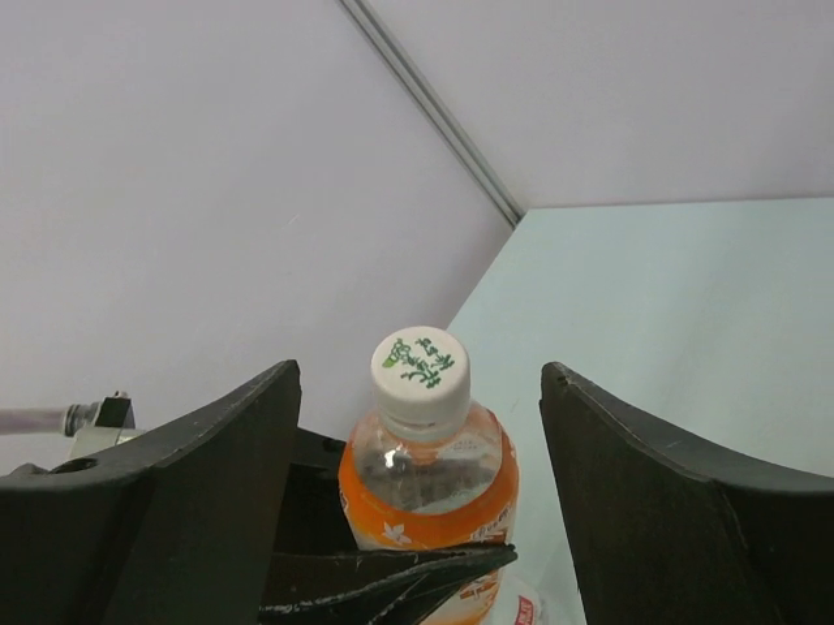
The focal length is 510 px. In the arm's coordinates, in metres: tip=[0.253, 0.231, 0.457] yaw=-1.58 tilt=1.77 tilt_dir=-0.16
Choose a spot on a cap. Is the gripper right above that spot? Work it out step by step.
Cap: pixel (421, 363)
Where the gripper would land: (428, 382)
Error right in the image ≈ 0.000 m
Error up in the image ≈ 0.006 m
Image right, in the arm's axes = (cos(yaw), sin(yaw)) = (cos(-1.58), sin(-1.58)) = (-0.009, -1.000)
Image up, in the arm's axes = (-sin(yaw), cos(yaw)) = (1.000, -0.009)
Move = error right × image right + error up × image up = 0.000 × (-0.009, -1.000) + 0.006 × (1.000, -0.009) = (0.006, 0.000) m
Goal = tip + move = (0.253, 0.231) + (0.006, 0.000) = (0.259, 0.231) m
Distance to move = √(0.006² + 0.000²) = 0.006 m
Lined up (within 0.02 m)? 0.006 < 0.02, so yes
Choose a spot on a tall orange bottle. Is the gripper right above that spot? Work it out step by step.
Tall orange bottle: pixel (430, 469)
Where the gripper would land: (428, 382)
Error right in the image ≈ -0.024 m
Error up in the image ≈ -0.001 m
Image right, in the arm's axes = (cos(yaw), sin(yaw)) = (cos(-1.58), sin(-1.58)) = (-0.009, -1.000)
Image up, in the arm's axes = (-sin(yaw), cos(yaw)) = (1.000, -0.009)
Move = error right × image right + error up × image up = -0.024 × (-0.009, -1.000) + (-0.001) × (1.000, -0.009) = (-0.001, 0.024) m
Goal = tip + move = (0.253, 0.231) + (-0.001, 0.024) = (0.252, 0.255) m
Distance to move = √((-0.001)² + 0.024²) = 0.024 m
Lined up (within 0.02 m)? 0.024 ≥ 0.02, so no
